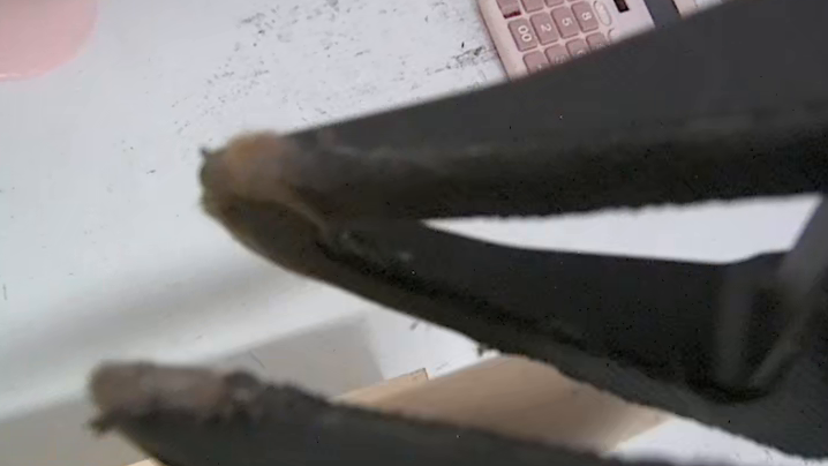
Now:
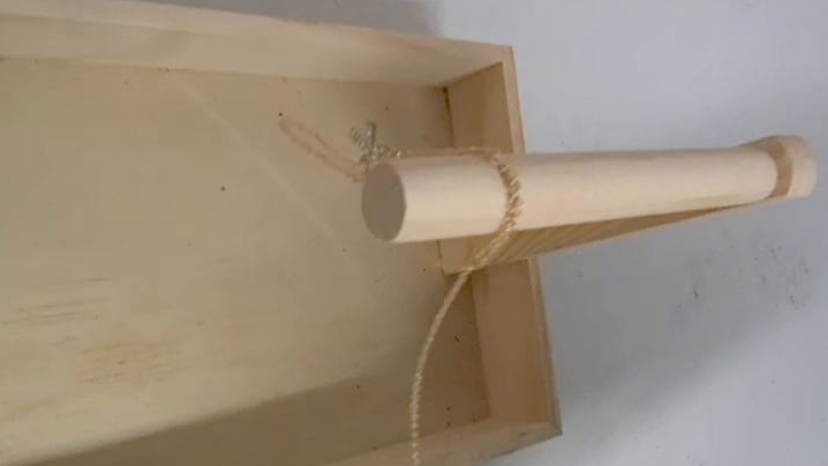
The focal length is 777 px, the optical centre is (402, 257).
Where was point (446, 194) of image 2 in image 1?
moved
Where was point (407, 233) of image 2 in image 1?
moved
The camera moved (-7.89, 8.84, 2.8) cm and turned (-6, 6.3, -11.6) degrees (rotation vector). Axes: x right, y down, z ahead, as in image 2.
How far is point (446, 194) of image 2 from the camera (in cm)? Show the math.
In image 1: it moved, so can't triangulate
Depth: about 14.0 cm
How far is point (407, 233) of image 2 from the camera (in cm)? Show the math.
In image 1: it moved, so can't triangulate
Depth: about 13.8 cm
